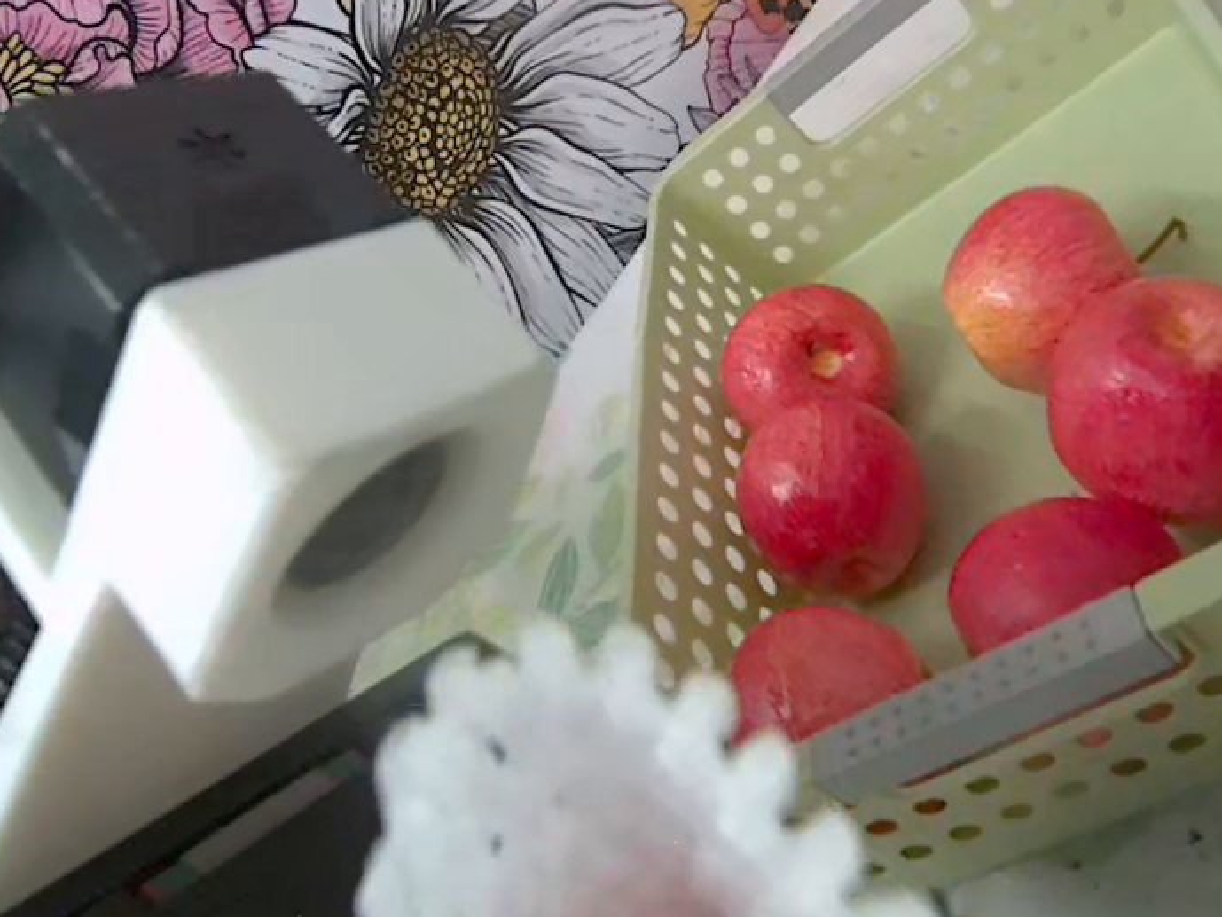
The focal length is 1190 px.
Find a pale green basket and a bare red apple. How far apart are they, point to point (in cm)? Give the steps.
Pale green basket: at (1093, 86), depth ≈ 46.1 cm
Bare red apple: at (1047, 256), depth ≈ 34.3 cm
Difference in the image plane ≈ 8.7 cm
Depth difference = 46.1 − 34.3 = 11.8 cm
Distance = √(difference in the image plane² + depth difference²) = √(8.7² + 11.8²) = 14.7 cm
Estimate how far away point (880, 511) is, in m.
0.357
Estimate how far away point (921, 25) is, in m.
0.497
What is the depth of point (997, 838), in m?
0.292
